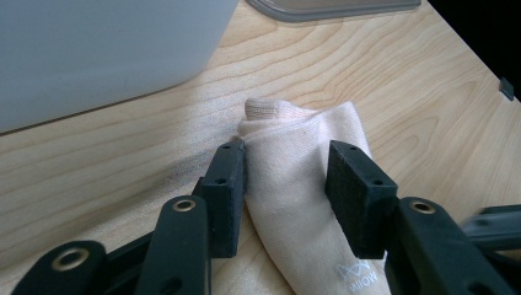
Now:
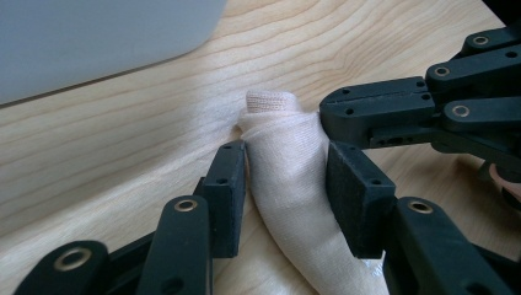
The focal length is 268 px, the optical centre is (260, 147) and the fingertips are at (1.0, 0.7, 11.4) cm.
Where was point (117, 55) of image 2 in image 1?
[109, 88]
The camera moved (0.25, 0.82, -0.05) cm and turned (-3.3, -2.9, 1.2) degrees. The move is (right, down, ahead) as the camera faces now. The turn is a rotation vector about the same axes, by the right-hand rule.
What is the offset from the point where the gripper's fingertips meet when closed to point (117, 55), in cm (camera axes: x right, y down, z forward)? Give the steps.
Match in image 1: (109, 88)
Lens distortion: small
Corrected for the turn = (109, 88) rotated by (3.3, 2.9, -1.2) degrees = (123, 76)
Shift in y = 76 - 55 = 21 px
Pixels from centre = 76 - 147 = -71 px
Depth = (focal length · move down - pixels from centre · move ahead) / shift = (268 · 0.82 - (-71) · (-0.05)) / 21 = (219.76 - 3.55) / 21 = 216.21 / 21 = 10.3 cm
Right of the camera = (x - centre x) · depth / focal length = (117 - 260) · 10.3 / 268 = -5.5 cm
Down from the camera = (y - centre y) · depth / focal length = (55 - 147) · 10.3 / 268 = -3.5 cm
Offset = (right, down, depth) - fingertips = (-5.5, -3.5, 10.3) - (1.0, 0.7, 11.4) = (-6.5, -4.2, -1.1) cm
Between the fingers? no
